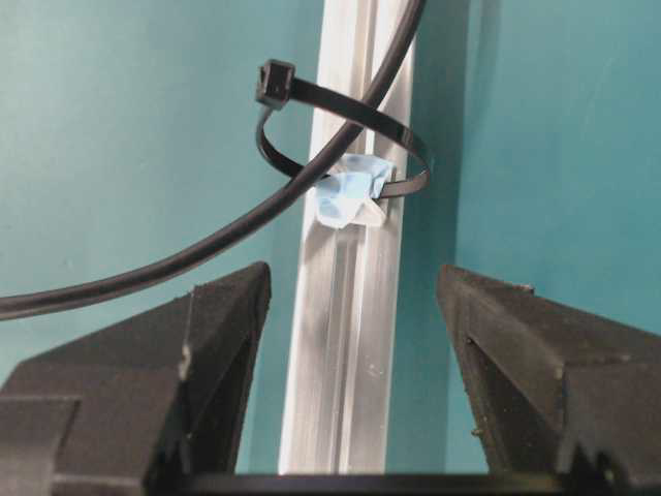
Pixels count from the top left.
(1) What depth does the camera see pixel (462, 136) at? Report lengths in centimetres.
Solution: 22.9 cm.
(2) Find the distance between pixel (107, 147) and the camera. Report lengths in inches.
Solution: 9.0 in.
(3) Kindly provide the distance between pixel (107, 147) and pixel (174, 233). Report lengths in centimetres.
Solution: 3.8 cm.
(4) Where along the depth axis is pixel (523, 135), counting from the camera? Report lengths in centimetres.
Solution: 22.9 cm.
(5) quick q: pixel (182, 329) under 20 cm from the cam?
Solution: Yes.
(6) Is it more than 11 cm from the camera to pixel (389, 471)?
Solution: Yes.
